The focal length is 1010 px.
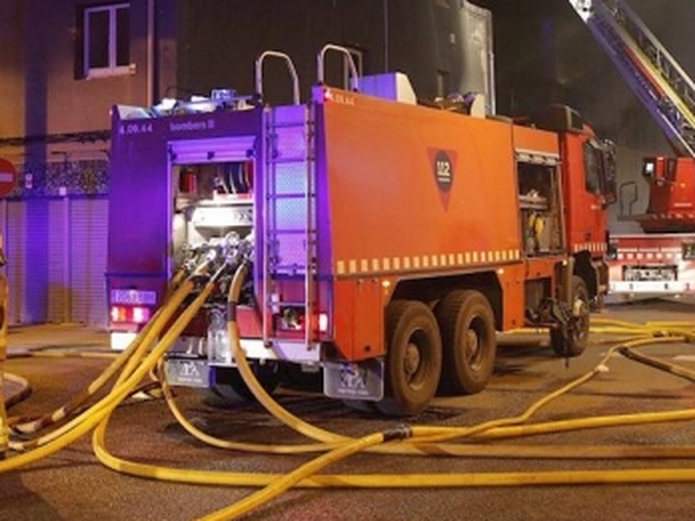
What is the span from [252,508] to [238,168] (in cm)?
392

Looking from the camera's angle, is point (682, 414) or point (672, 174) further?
point (672, 174)

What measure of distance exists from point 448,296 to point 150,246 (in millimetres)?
2856

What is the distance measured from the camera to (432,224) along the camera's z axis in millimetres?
9288

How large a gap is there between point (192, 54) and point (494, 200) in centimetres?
918

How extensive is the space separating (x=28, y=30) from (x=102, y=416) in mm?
13823

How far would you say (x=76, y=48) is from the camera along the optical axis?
19.1m

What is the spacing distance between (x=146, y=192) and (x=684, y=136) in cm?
1703

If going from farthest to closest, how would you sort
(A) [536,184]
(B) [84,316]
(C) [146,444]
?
(B) [84,316] > (A) [536,184] > (C) [146,444]

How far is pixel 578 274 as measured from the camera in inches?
513

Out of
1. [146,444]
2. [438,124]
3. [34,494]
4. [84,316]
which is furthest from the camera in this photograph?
[84,316]

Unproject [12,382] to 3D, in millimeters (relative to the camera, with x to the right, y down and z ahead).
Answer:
(-3787, 1379, 11634)

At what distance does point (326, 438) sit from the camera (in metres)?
7.47

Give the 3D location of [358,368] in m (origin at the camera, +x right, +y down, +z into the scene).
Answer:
(0.10, 0.90, 8.45)

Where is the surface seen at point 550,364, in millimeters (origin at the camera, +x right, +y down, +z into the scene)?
(2525, 1290, 12532)

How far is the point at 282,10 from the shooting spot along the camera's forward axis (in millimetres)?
20261

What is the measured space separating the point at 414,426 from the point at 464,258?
2128mm

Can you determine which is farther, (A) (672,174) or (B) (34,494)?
(A) (672,174)

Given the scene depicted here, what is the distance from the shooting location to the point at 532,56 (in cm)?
3700

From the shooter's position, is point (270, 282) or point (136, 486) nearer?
point (136, 486)

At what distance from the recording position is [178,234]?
361 inches

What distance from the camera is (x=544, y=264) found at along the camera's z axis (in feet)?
38.8

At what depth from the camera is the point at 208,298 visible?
8594mm
